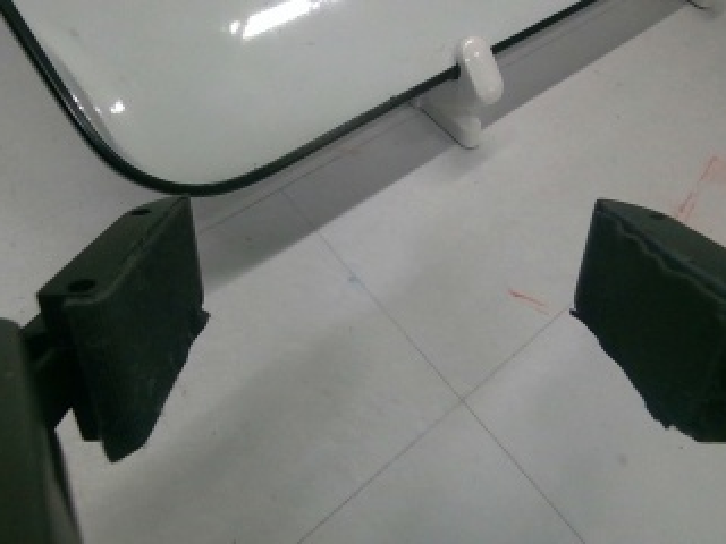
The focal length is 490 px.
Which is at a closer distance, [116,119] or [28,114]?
[116,119]

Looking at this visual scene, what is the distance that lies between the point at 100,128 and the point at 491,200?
12.6 cm

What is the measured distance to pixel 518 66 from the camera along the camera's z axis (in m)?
0.215

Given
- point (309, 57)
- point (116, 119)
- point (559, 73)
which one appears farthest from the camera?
point (559, 73)

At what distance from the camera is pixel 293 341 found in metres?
0.146

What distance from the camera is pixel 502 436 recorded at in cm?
13.9

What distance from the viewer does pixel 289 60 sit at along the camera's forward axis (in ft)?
0.452

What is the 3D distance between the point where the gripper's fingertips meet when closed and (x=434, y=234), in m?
0.066

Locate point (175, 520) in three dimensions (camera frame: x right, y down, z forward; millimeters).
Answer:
(-46, 62, 121)

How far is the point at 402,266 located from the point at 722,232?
12.4 centimetres

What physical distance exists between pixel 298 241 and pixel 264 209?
17 mm

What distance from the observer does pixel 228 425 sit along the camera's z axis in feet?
0.436

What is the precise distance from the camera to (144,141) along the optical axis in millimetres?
123

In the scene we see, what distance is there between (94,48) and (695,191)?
0.209m

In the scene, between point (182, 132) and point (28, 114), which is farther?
point (28, 114)

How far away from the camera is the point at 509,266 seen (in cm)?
16.7

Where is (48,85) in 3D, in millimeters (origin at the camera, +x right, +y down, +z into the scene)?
(-73, -43, 112)

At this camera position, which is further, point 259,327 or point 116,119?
point 259,327

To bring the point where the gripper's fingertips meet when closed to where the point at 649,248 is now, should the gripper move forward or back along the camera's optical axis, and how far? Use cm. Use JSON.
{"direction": "back", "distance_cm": 2.5}

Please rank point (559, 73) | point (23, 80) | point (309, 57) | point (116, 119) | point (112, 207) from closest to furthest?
point (116, 119), point (309, 57), point (112, 207), point (23, 80), point (559, 73)

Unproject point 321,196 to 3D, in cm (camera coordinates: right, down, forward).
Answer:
(-1.5, -2.7, 17.2)

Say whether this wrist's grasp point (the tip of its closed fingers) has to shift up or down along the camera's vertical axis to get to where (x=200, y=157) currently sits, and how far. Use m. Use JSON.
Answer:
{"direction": "up", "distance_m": 0.026}

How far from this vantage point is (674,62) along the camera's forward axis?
23.0 cm

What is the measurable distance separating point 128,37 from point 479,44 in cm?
10.7

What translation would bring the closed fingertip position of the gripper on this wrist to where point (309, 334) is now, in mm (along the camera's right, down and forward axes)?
(-20, 23, 40)

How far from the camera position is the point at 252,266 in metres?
0.157

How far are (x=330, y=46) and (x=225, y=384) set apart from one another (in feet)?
0.333
